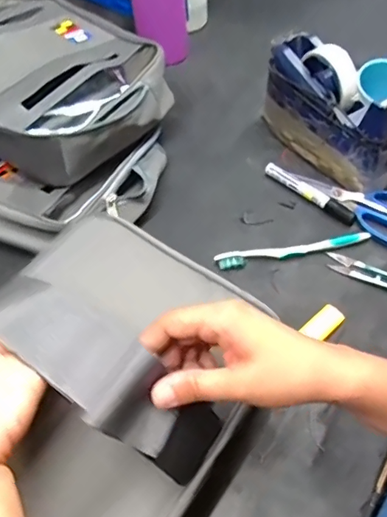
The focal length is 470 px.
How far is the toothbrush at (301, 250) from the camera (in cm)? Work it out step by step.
Edges: (213, 260), (370, 237)
True span across the view ≈ 18.0 cm
Apparent span = sqrt((370 - 213)^2 + (260 - 237)^2) = 159 px
Distance from the camera = focal length * true span / apparent span = 470 * 18.0 / 159 = 53.2 cm
